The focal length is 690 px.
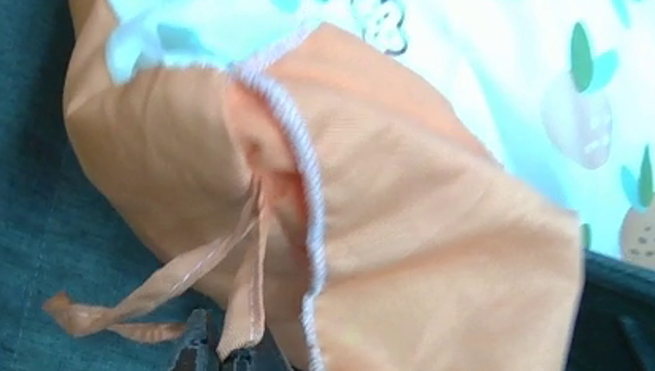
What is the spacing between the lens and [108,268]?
249 mm

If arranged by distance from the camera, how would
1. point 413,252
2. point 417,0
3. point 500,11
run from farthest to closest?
point 500,11
point 417,0
point 413,252

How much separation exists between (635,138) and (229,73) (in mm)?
192

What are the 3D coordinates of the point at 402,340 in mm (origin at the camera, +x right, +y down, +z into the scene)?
(17, 37, 162)

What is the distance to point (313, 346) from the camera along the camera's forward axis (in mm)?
147

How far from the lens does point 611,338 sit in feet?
0.638

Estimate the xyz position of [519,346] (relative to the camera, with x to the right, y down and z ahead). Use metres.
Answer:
(0.047, 0.040, 0.173)

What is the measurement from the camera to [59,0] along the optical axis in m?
0.281

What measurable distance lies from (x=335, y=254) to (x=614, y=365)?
9.7 cm

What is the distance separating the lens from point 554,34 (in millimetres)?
255

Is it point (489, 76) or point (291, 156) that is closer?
point (291, 156)

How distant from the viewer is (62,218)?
245 mm

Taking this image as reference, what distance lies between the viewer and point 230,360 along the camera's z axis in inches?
4.44

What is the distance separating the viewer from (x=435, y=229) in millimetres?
161

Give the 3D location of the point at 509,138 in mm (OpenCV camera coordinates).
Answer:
(60, -15, 240)

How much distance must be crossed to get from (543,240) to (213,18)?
97 mm

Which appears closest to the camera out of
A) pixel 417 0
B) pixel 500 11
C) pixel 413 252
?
pixel 413 252

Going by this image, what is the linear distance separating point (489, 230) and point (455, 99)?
6.9 centimetres

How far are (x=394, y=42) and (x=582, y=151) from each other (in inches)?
3.37

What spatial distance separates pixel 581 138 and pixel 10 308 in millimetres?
208

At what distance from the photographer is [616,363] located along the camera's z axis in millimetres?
195

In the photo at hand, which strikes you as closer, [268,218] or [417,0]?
[268,218]

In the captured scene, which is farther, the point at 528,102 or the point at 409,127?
the point at 528,102
